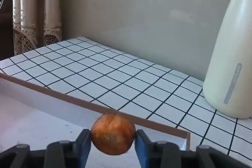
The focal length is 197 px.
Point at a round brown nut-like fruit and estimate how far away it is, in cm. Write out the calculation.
Pixel: (113, 134)
Endpoints: (113, 114), (113, 155)
Apparent span = 155 - 114 = 41 px
Real span ~ 3.0 cm
Depth = focal length * real span / apparent span = 197 * 3.0 / 41 = 14.4 cm
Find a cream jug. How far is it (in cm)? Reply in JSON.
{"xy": [246, 51], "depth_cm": 26.5}
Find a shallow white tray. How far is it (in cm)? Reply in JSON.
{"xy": [55, 93], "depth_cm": 26.8}
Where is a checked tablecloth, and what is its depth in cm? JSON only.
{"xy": [118, 77], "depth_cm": 42.1}
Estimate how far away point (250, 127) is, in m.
0.298
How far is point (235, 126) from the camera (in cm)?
29.9
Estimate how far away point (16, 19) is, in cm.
62.3
